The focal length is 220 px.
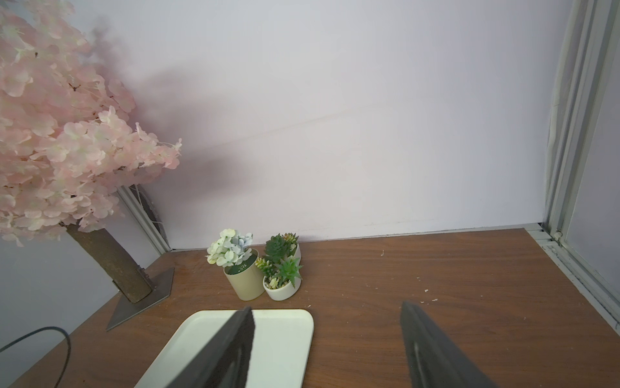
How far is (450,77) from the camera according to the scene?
399 mm

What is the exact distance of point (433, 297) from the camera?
38.0cm

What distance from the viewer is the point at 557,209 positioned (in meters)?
0.424

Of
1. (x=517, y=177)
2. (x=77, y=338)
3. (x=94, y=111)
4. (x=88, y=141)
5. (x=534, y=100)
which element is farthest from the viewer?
(x=77, y=338)

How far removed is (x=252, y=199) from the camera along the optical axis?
2.070 ft

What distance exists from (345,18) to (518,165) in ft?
1.407

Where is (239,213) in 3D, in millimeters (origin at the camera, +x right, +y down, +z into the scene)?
(-248, 53, 666)

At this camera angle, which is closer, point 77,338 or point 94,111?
point 94,111

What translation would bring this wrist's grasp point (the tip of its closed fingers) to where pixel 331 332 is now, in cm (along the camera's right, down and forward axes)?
(1.8, 17.2, 28.3)

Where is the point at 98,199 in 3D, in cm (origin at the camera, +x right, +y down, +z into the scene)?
(-48.8, 0.9, 47.6)

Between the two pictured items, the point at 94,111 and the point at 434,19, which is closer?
the point at 434,19

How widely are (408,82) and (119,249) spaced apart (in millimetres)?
789

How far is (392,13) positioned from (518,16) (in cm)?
19.5

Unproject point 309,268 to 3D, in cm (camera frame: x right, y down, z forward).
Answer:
(-2.6, 16.7, 53.0)

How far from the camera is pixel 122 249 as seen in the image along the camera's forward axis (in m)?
0.577

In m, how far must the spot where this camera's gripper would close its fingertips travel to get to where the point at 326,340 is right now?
0.327

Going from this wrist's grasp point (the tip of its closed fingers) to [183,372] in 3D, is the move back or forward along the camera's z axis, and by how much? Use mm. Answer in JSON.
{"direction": "back", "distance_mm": 32}

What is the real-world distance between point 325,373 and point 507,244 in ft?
1.337

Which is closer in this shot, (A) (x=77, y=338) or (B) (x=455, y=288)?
(B) (x=455, y=288)

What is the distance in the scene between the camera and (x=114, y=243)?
0.562m

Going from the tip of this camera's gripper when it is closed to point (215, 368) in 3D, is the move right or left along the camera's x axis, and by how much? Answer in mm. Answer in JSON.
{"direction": "left", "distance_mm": 34}

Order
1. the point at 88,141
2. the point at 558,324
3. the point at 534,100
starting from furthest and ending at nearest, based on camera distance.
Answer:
the point at 534,100
the point at 88,141
the point at 558,324

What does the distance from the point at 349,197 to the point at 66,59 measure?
25.98 inches

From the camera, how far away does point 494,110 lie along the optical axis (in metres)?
0.406

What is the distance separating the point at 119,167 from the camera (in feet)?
1.343

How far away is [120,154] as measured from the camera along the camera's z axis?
0.396m

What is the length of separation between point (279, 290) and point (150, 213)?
63.2 centimetres
